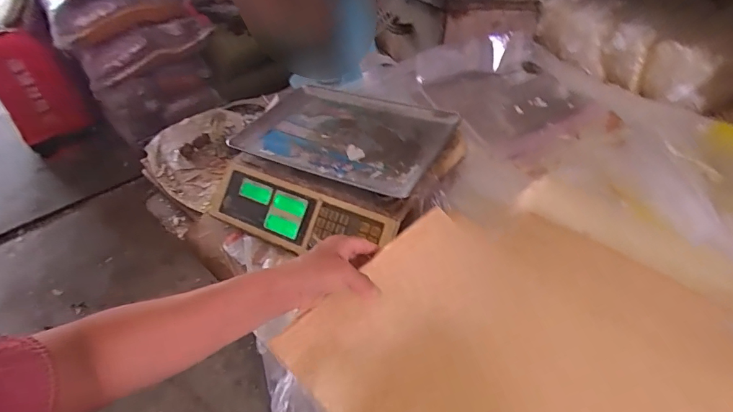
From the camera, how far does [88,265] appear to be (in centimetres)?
131.0

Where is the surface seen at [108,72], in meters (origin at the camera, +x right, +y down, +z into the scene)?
(-0.888, -0.461, 1.462)

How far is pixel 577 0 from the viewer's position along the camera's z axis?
94.2 centimetres

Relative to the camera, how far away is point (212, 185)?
837 millimetres

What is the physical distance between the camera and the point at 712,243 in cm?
54.8

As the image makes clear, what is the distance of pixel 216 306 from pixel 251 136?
371mm

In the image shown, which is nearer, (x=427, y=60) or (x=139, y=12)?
(x=427, y=60)

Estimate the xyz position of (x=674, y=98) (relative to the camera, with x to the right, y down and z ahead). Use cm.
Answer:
(61.2, -21.3, 84.2)

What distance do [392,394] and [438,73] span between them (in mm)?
761

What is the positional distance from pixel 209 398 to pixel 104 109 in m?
1.139

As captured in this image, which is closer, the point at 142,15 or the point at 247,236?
the point at 247,236

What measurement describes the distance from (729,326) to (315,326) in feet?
1.441

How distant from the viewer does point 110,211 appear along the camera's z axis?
4.640 feet

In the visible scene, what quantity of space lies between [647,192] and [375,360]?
1.656 ft

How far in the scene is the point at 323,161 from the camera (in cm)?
66.8

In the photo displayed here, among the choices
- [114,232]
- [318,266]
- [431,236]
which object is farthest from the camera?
[114,232]

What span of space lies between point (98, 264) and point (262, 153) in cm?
93.4

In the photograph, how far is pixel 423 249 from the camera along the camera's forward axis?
0.523 m

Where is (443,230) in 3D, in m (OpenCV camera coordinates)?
(0.099, 0.032, 0.547)

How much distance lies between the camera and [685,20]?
2.767 ft

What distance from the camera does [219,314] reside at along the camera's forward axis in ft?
1.342

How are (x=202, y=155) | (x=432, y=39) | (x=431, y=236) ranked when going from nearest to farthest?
(x=431, y=236), (x=202, y=155), (x=432, y=39)

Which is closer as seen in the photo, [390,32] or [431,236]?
[431,236]
